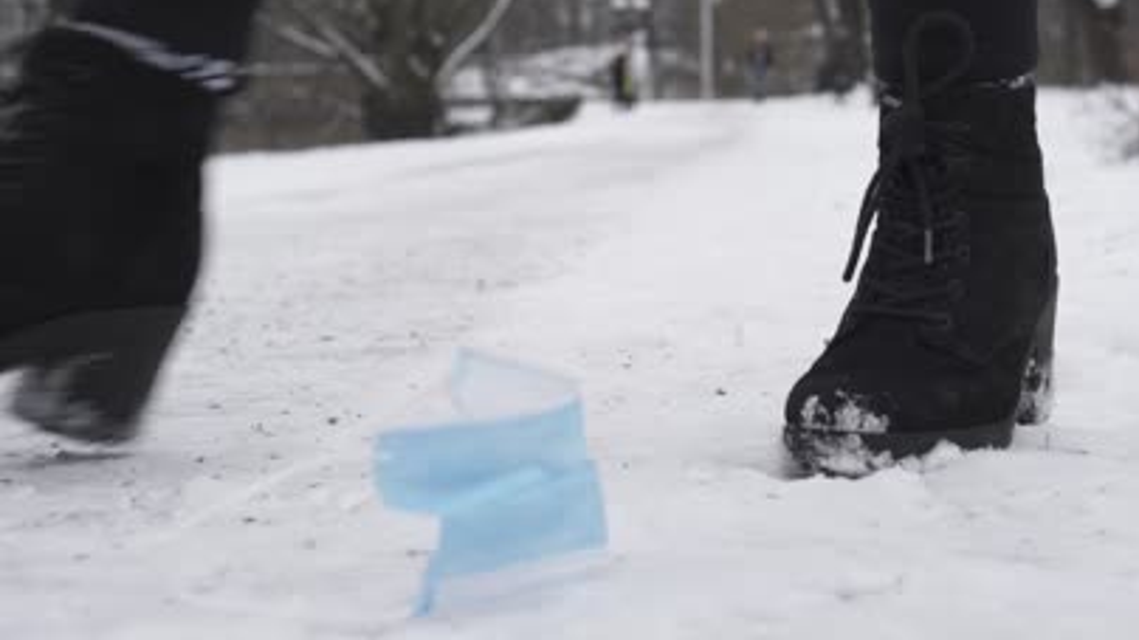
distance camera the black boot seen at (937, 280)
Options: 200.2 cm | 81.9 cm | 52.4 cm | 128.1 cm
128.1 cm
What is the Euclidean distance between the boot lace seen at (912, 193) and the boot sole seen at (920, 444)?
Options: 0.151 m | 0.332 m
0.151 m
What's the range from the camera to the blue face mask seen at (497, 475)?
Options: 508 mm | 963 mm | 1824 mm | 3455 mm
963 mm
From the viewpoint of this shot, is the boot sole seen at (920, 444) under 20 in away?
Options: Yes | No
No
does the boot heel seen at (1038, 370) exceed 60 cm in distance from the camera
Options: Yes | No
Yes
